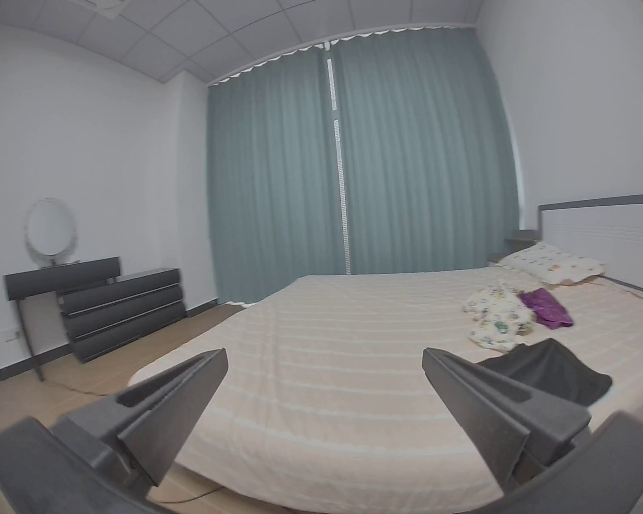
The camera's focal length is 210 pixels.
Prompt: Camera-to-point at (172, 91) range?
Response: 182 centimetres

Prompt: Report the depth value at the point at (208, 418).
Response: 37 centimetres

Prompt: Determine whether the point at (255, 109) is located at a distance greater than 96 centimetres from the camera.
Response: Yes

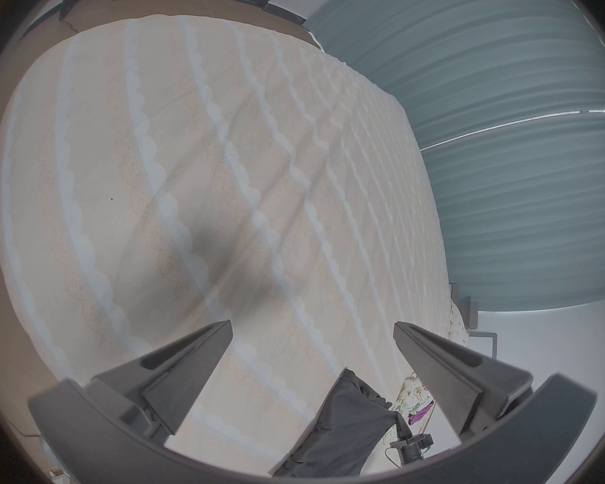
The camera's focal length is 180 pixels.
Prompt: Camera-to-point at (190, 193) range?
Response: 14 centimetres

Prompt: Report the depth value at the point at (401, 315).
Response: 39 centimetres

Prompt: Determine whether the point at (394, 181) is located at a distance greater than 76 centimetres from the camera.
Response: No

